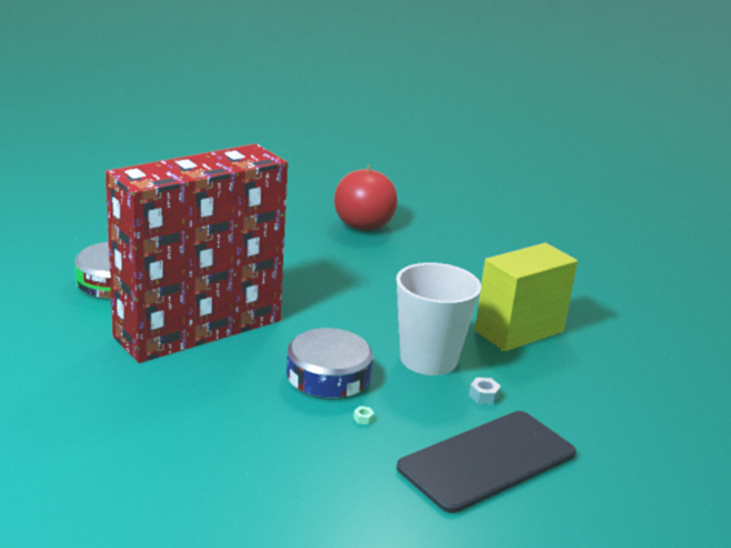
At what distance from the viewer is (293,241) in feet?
4.213

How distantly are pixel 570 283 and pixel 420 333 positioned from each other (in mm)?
200

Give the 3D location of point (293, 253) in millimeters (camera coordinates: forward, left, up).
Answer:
(1254, 90, 26)

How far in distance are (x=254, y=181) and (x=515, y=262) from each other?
0.290 meters

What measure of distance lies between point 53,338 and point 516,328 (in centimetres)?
48.6

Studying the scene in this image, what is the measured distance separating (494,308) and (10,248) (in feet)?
1.914

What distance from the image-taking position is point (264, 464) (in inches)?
34.53

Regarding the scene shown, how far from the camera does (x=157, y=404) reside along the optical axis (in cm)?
94.4

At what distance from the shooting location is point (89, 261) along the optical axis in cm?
111.6

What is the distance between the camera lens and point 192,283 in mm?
1003

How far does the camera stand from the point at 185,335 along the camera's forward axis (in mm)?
1025

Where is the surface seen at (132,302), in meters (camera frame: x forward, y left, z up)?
(0.979, 0.228, -0.028)

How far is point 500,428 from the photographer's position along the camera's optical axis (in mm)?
941

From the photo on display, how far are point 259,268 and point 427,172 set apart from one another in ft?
1.808

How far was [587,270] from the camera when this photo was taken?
1279mm

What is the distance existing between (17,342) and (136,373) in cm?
13.6

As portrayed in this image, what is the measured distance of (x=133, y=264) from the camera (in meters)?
0.956

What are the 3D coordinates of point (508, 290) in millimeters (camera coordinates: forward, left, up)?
(1057, -150, -18)
